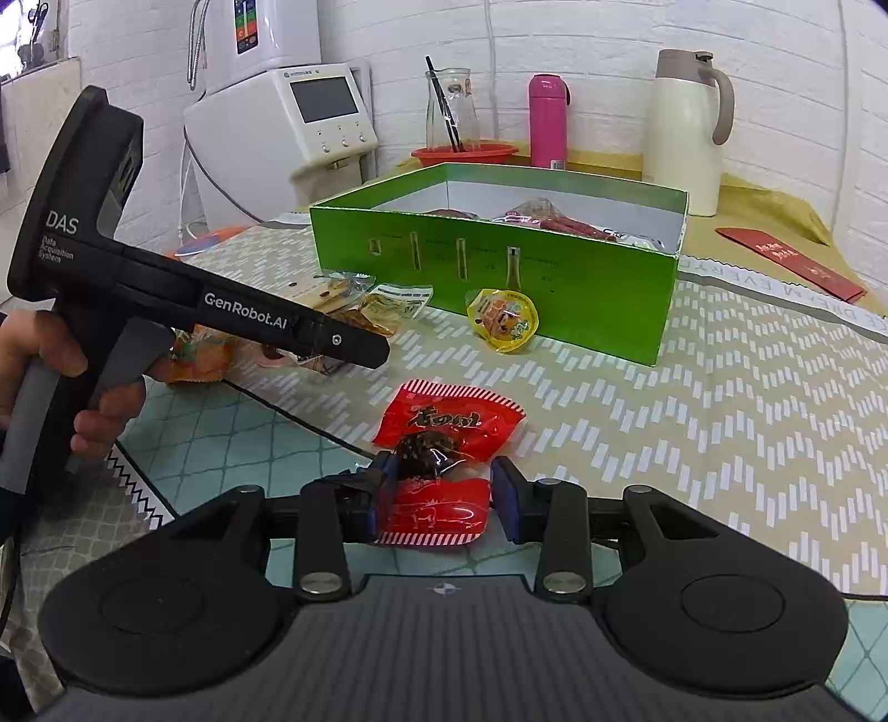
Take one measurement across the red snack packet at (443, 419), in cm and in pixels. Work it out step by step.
Real size ≈ 5.1 cm
Edges: (386, 411), (514, 429)
Size in pixels = sqrt((514 - 386)^2 + (429 - 411)^2) = 129 px
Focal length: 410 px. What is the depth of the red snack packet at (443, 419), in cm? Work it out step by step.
Depth = focal length * real size / size in pixels = 410 * 5.1 / 129 = 16.2 cm
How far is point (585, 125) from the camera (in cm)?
62.0
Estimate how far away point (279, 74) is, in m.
0.59
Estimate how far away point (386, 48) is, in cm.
69.1
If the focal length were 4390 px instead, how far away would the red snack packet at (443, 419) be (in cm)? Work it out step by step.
Depth = focal length * real size / size in pixels = 4390 * 5.1 / 129 = 173.6 cm
